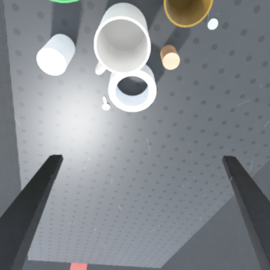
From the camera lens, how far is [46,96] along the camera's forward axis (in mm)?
526

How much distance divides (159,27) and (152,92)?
0.129 metres

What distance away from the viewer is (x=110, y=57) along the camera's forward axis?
400mm

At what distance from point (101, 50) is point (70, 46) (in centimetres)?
8.6

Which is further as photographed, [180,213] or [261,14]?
[180,213]

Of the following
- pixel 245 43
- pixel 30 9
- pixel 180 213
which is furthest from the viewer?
pixel 180 213

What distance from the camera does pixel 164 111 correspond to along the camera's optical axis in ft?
1.825

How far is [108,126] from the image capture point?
58.9cm

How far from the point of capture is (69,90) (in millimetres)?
515

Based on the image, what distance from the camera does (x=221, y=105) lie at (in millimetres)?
546

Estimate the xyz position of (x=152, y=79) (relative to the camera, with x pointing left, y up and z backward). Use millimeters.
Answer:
(-38, 119, -451)

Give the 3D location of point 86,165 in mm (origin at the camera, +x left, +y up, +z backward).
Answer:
(155, -99, -692)

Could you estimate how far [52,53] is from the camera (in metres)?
0.375

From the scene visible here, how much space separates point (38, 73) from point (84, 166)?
0.322 metres

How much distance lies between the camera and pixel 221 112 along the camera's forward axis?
559 millimetres

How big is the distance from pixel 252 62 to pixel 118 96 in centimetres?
31.2

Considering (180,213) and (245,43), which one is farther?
(180,213)
